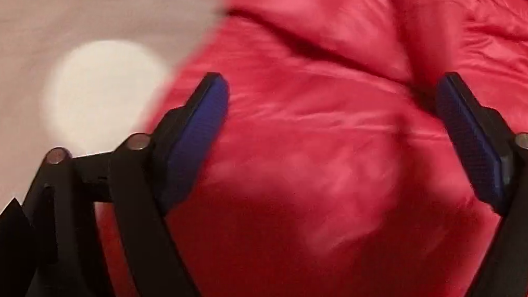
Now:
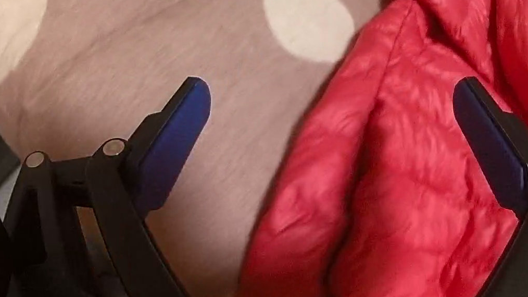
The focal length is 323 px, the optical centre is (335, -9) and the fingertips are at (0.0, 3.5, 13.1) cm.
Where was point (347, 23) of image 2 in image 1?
[154, 81]
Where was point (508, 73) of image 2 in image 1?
[429, 69]
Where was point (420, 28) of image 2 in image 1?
[270, 51]
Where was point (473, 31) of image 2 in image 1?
[360, 24]
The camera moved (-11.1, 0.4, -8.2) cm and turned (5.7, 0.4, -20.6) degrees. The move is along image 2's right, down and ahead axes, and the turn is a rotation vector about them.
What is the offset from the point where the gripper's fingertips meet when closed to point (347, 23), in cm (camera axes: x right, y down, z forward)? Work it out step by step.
Match in image 1: (154, 81)
Lens distortion: too large to triangulate
Estimated depth: about 22.5 cm
Right of the camera = (x - centre x) * depth / focal length = (347 - 335) * 22.5 / 323 = 0.8 cm
Down from the camera = (y - centre y) * depth / focal length = (23 - (-9)) * 22.5 / 323 = 2.2 cm
From the fingertips = (right, down, depth) - fingertips = (0.8, 2.2, 22.5) - (0.0, 3.5, 13.1) = (0.8, -1.3, 9.4) cm
Would the fingertips close on that exact spot? no
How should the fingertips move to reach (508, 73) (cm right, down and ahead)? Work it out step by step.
Match in image 1: (429, 69)
Lens distortion: too large to triangulate
Estimated depth: about 23.6 cm
Right of the camera: about 14.5 cm
Down from the camera: about 6.9 cm
From the fingertips = (right, down, depth) - fingertips = (14.5, 6.9, 23.6) - (0.0, 3.5, 13.1) = (14.5, 3.4, 10.5) cm
Would the fingertips close on that exact spot? no
